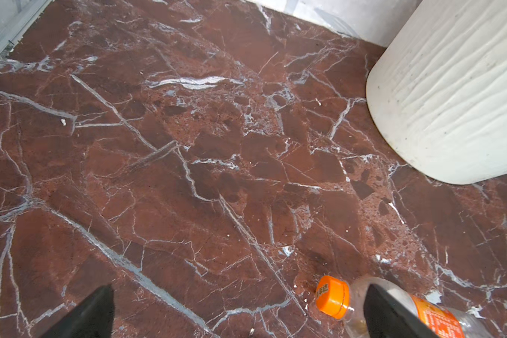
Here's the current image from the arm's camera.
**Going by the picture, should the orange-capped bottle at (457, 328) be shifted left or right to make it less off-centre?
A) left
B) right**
A

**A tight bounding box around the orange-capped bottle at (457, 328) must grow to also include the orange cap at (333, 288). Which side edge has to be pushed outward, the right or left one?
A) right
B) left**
B

